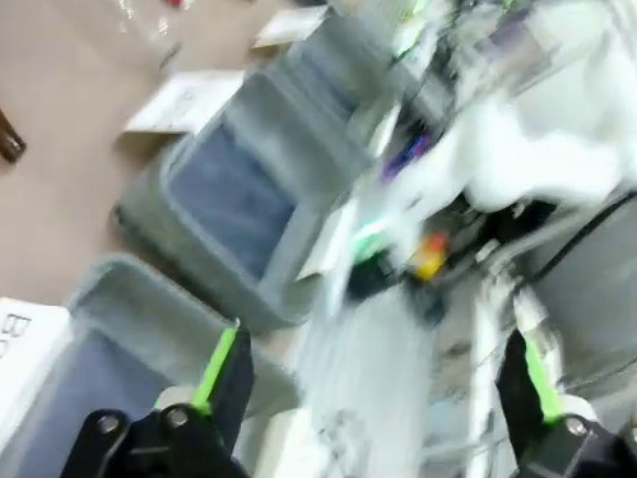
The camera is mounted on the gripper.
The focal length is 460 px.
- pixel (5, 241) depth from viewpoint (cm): 38.4
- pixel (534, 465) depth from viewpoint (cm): 7.9
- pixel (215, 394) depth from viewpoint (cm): 11.2
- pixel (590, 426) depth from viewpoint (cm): 9.0
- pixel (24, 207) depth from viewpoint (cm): 42.3
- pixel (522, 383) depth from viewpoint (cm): 11.7
